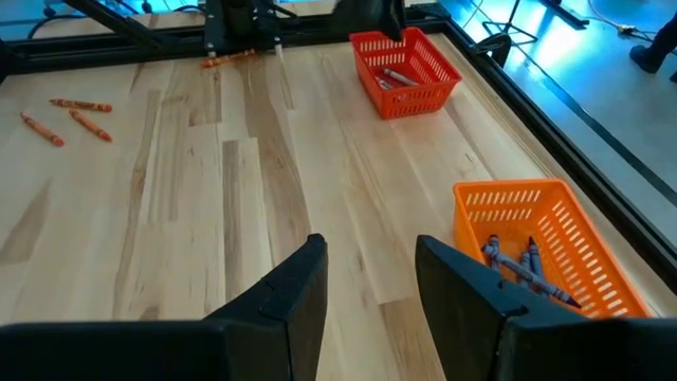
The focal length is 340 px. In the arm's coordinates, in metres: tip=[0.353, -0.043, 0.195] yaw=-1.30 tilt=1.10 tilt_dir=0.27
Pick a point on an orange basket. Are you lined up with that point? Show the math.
Orange basket: at (540, 238)
Going straight down, the gripper lands: below the image
Offset right in the image ≈ 0.189 m
Offset up in the image ≈ 0.139 m
Image right, in the arm's axes = (cos(yaw), sin(yaw)) = (cos(-1.30), sin(-1.30)) = (0.267, -0.964)
Image up, in the arm's axes = (-sin(yaw), cos(yaw)) = (0.964, 0.267)
Move = offset right × image right + offset up × image up = 0.189 × (0.267, -0.964) + 0.139 × (0.964, 0.267) = (0.184, -0.145) m
Target = tip + move = (0.353, -0.043) + (0.184, -0.145) = (0.537, -0.188) m
Length of the move = √(0.184² + (-0.145)²) = 0.234 m
Lined up (within 0.02 m)? 0.234 ≥ 0.02, so no
